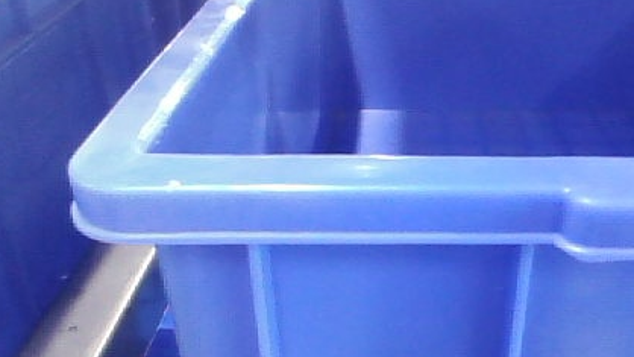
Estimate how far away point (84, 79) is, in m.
0.444
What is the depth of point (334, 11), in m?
0.605
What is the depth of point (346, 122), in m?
0.629
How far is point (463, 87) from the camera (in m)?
0.634
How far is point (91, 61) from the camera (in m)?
0.449
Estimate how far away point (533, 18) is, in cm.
60.1
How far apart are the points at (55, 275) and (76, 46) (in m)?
0.137
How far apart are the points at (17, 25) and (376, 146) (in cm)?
28.0
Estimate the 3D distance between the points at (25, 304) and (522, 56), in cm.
42.4
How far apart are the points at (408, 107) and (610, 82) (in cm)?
17.1
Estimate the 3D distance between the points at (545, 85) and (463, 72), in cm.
7.0
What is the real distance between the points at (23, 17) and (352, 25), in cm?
29.7
